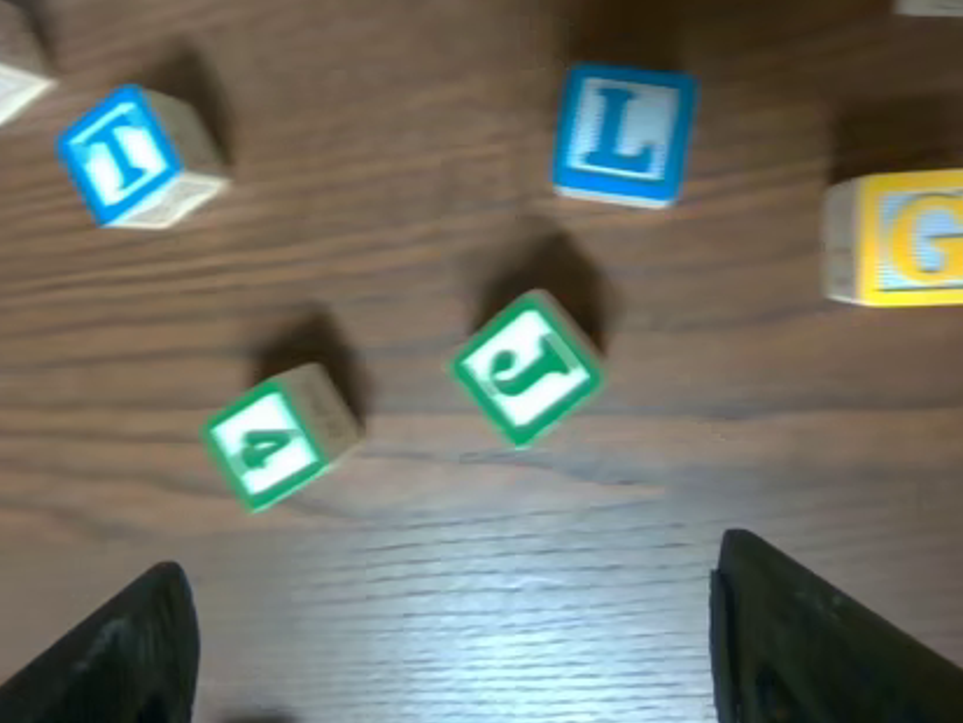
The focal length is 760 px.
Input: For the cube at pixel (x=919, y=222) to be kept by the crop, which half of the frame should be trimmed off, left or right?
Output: Left.
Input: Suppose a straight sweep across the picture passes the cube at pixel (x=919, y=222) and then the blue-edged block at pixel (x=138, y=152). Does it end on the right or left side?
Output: Left.
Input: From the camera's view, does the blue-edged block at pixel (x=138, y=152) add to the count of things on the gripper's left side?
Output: Yes.
